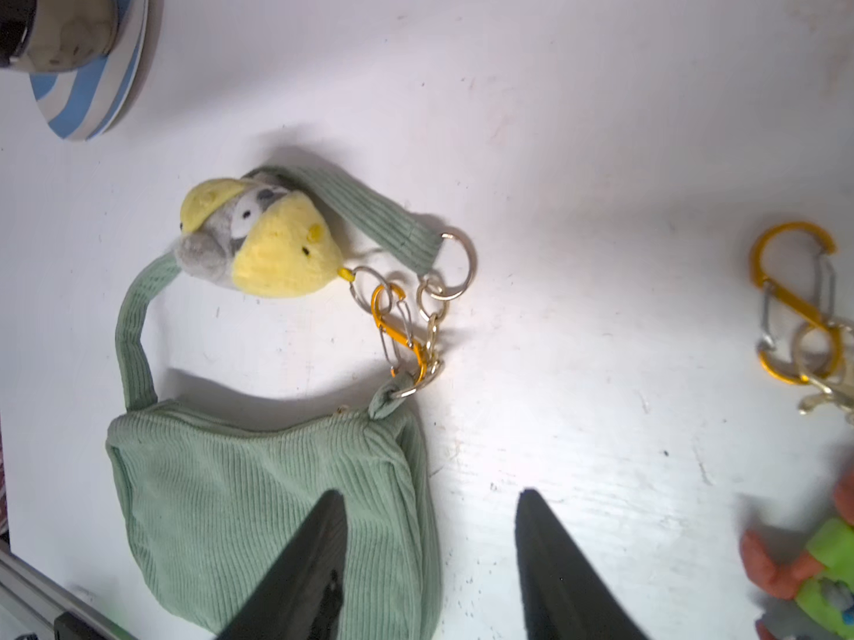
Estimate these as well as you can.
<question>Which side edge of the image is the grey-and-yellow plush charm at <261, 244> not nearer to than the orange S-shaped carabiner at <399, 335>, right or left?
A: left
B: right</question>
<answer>B</answer>
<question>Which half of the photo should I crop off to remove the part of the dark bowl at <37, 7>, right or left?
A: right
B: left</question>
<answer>B</answer>
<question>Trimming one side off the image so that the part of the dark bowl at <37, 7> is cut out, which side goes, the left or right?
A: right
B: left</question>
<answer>B</answer>
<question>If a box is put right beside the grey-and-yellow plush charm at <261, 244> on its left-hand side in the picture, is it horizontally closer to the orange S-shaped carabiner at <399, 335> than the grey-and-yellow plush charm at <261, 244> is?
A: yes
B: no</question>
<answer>B</answer>
